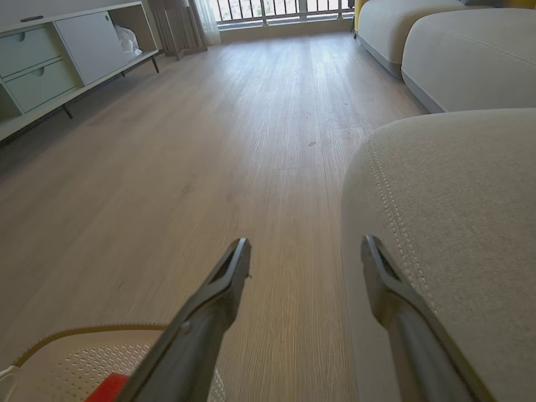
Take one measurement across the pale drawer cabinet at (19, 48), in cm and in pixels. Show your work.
Real size ≈ 14.2 cm
Endpoints: (14, 35), (27, 68)
Apparent size = sqrt((27 - 14)^2 + (68 - 35)^2) = 35 px
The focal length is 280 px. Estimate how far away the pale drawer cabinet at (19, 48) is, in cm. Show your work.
Distance from the camera = focal length * real size / apparent size = 280 * 14.2 / 35 = 113.6 cm
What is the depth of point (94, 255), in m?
0.734
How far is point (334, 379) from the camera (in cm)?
46.3
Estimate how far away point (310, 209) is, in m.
0.797
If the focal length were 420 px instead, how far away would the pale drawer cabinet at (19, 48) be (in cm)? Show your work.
Distance from the camera = focal length * real size / apparent size = 420 * 14.2 / 35 = 170.4 cm
